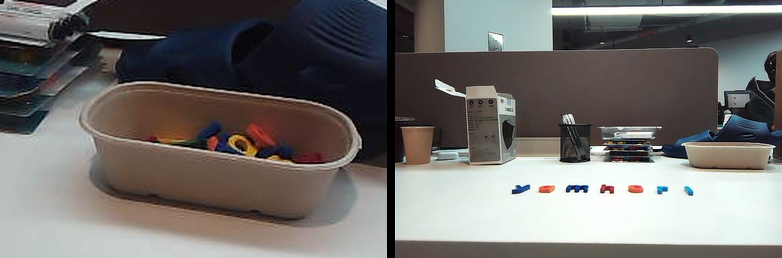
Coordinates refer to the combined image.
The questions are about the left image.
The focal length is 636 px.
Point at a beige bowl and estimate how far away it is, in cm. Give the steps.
Location: (143, 174)
Edge pixels: (85, 130), (345, 167)
Span in pixels = √((345 - 85)² + (167 - 130)²) = 263 px
Physical span ≈ 16.7 cm
Depth = focal length × physical span / span in pixels = 636 × 16.7 / 263 = 40.4 cm
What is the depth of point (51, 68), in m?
0.556
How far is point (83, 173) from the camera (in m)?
0.468
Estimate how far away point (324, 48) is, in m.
0.479
